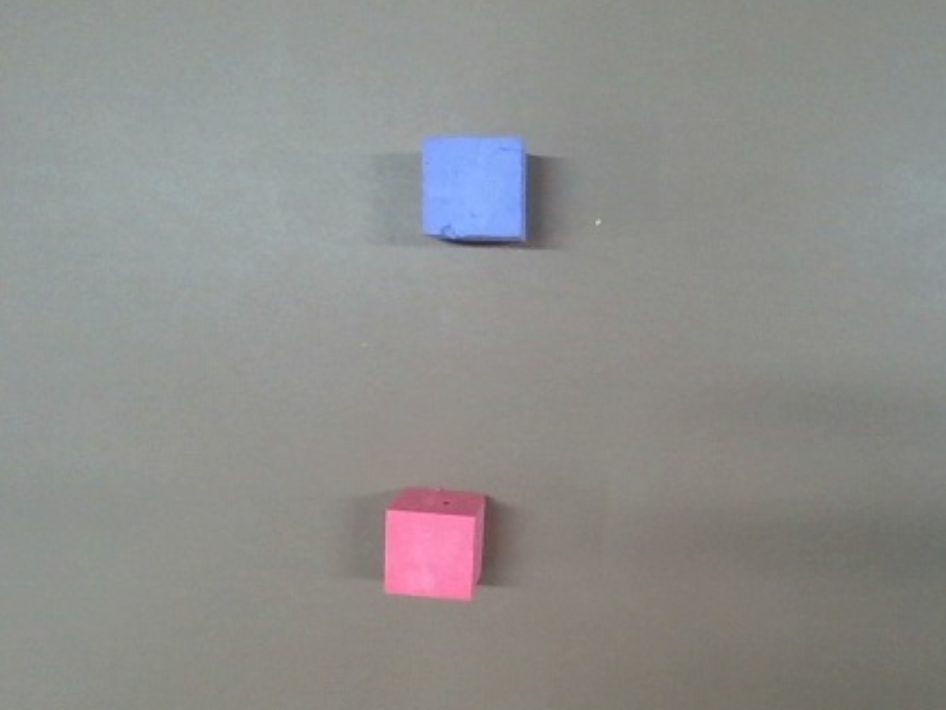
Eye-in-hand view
the red-pink cube located at x=434, y=544 width across (mm):
67
camera range to the purple cube located at x=471, y=189 (mm):
518
